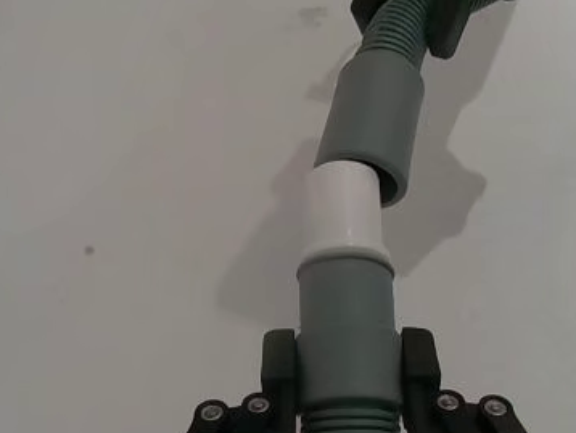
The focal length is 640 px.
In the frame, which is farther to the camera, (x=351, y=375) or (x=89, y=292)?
(x=89, y=292)

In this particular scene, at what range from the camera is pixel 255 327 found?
0.28 metres

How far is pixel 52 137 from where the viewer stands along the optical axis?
1.235 feet

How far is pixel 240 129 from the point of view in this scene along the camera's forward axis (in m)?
0.36

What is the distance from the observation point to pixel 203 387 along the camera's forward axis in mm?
260

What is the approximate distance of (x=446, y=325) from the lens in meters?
0.26

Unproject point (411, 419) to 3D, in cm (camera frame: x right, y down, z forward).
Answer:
(2.8, 4.6, 13.9)

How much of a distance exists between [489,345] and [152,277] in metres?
0.16

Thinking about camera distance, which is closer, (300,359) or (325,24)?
(300,359)

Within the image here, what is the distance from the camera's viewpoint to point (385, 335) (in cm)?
14.9

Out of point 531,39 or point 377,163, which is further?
point 531,39

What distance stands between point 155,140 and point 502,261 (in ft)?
0.66

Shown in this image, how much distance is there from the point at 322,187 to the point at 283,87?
0.21m

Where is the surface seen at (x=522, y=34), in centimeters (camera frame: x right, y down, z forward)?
(13.6, -10.5, 37.0)

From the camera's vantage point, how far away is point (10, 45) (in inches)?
17.45

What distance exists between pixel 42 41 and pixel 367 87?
0.33 metres

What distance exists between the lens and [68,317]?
292mm

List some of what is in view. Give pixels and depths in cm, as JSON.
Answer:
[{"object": "white inner sleeve", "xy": [343, 211], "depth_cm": 16.3}]
